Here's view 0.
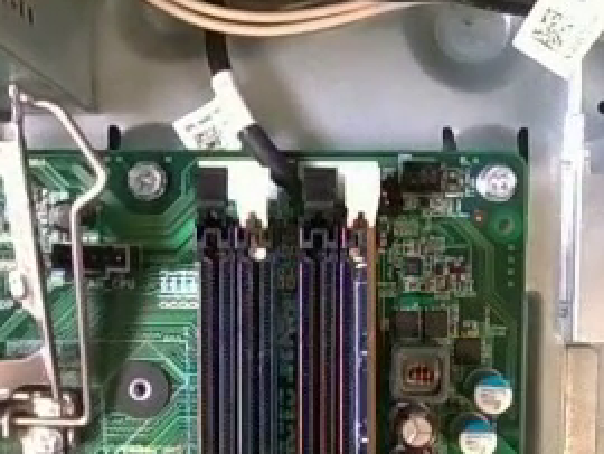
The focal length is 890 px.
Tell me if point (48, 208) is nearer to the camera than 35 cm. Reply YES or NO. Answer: YES
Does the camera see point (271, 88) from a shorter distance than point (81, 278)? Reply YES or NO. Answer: NO
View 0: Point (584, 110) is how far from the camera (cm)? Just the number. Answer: 19.0
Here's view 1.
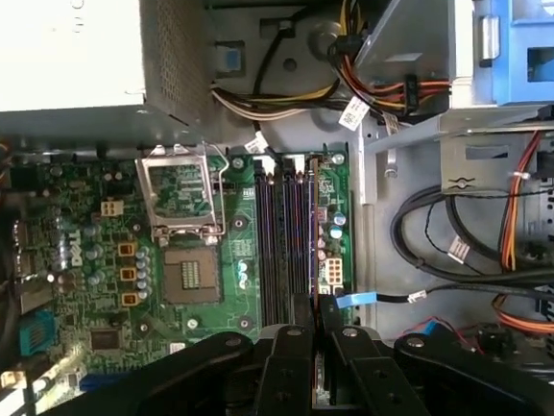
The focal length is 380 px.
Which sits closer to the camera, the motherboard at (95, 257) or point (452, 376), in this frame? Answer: point (452, 376)
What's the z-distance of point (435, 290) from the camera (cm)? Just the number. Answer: 29.0
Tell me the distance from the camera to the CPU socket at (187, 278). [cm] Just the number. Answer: 28.0
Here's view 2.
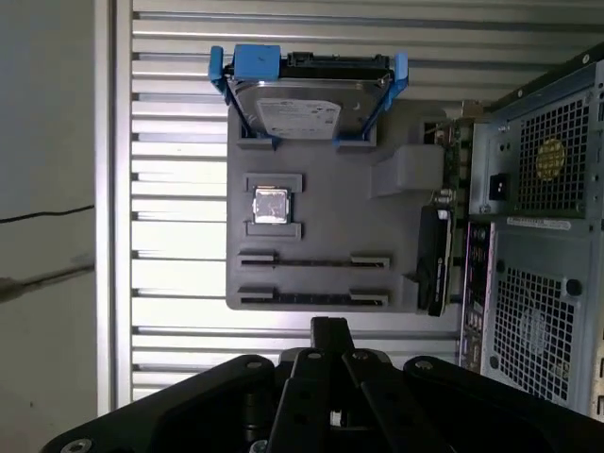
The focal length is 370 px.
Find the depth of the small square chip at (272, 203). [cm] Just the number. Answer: 35.5
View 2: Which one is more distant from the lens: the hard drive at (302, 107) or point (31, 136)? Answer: point (31, 136)
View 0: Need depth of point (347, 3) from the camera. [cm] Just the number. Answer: 19.1
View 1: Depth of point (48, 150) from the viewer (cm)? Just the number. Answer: 27.5
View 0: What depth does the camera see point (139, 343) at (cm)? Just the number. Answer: 18.3
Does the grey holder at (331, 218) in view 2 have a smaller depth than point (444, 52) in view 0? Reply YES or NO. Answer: NO
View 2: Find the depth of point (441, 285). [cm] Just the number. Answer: 30.3
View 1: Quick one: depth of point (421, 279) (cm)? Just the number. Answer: 29.1
